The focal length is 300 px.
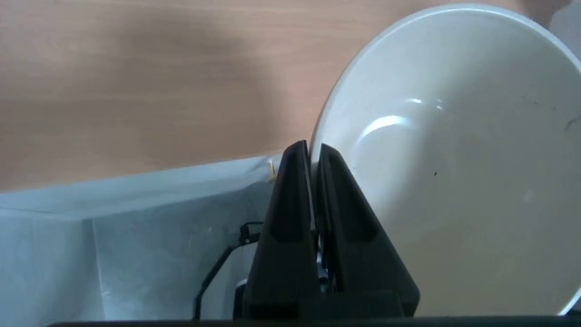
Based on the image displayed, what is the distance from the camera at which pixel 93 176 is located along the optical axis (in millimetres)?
208

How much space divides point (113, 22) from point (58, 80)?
0.062m

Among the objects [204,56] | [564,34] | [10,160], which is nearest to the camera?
[10,160]

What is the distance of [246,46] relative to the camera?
267 millimetres

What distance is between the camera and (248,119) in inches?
10.06

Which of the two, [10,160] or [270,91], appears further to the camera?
[270,91]

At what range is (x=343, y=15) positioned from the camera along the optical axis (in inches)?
12.30

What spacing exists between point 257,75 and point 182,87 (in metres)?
0.066

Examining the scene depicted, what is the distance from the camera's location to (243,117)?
254 millimetres

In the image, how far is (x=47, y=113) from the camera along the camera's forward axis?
0.204 m

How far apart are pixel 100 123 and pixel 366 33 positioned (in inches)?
10.69

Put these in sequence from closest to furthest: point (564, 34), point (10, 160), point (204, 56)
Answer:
point (10, 160)
point (204, 56)
point (564, 34)

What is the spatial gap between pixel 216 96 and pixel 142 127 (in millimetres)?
64

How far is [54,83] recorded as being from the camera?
208mm

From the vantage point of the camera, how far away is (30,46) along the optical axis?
0.207m

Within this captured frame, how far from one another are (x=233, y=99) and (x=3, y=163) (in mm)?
163

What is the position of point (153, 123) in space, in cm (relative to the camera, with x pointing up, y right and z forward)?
(3.3, -10.5, 22.8)

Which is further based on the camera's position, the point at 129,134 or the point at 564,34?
the point at 564,34

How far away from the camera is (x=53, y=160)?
0.201m

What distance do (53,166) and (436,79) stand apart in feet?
0.795

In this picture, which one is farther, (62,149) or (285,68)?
(285,68)

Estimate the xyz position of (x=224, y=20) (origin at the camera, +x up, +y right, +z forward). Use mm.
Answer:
(131, -58, 263)

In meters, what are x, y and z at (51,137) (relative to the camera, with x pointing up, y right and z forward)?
(0.020, -0.165, 0.202)
